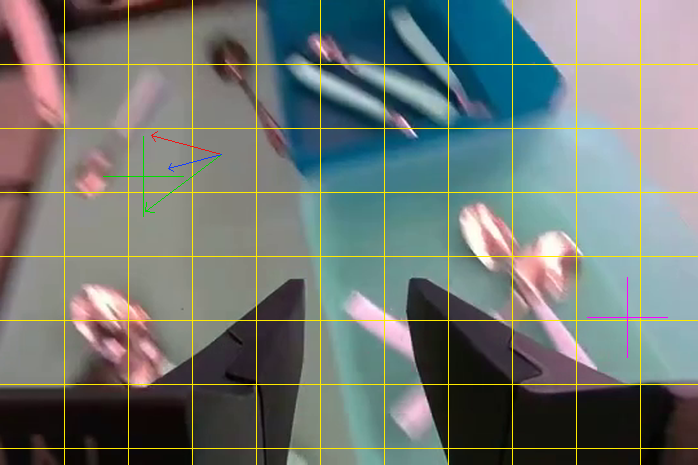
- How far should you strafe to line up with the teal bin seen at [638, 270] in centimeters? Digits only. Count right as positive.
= 18.6
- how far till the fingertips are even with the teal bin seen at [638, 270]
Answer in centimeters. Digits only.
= 14.2
